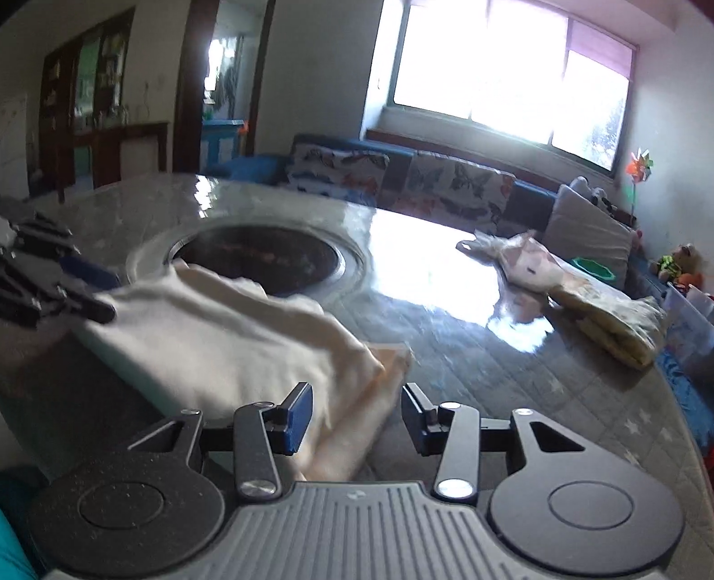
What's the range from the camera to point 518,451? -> About 0.07 m.
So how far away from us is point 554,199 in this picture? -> About 1.71 m.
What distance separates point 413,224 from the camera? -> About 0.64 m.
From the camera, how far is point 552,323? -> About 0.38 m.
